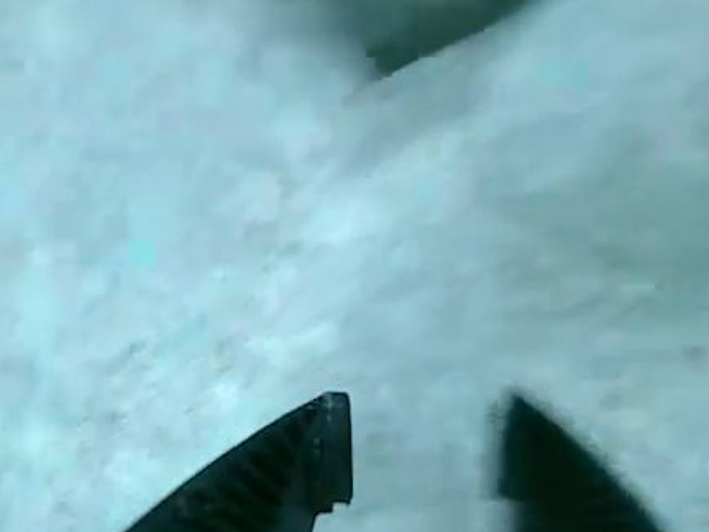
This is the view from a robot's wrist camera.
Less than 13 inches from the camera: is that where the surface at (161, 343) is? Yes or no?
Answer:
yes
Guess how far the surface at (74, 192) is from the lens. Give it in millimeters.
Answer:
162 millimeters
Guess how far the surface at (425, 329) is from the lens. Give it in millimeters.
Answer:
170 millimeters
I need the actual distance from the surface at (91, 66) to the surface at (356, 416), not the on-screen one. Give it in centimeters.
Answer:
9.5 centimeters
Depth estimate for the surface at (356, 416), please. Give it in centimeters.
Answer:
17.6 centimeters
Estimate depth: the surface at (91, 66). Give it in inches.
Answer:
6.0 inches
